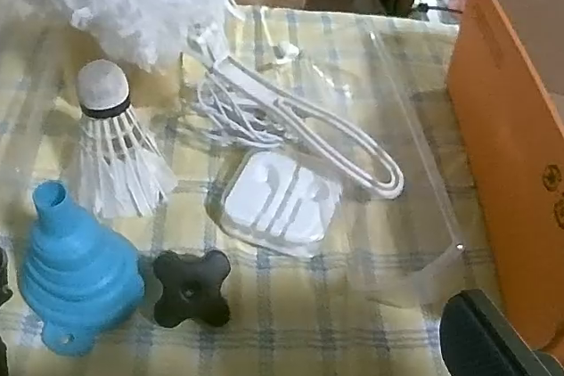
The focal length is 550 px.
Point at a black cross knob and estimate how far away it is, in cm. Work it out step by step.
Location: (192, 289)
Opposite edges: (189, 254), (193, 320)
Apparent size = √((193 − 189)² + (320 − 254)²) = 66 px
Physical size ≈ 3.1 cm
Depth = focal length × physical size / apparent size = 550 × 3.1 / 66 = 25.8 cm
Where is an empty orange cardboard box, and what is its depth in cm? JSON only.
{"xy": [508, 115], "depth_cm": 27.2}
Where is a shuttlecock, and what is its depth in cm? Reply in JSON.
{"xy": [111, 151], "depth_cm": 28.5}
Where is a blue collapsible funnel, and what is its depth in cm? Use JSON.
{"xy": [76, 275], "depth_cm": 23.6}
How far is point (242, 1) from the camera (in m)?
0.756
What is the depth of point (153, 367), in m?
0.232
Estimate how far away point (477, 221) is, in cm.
29.3
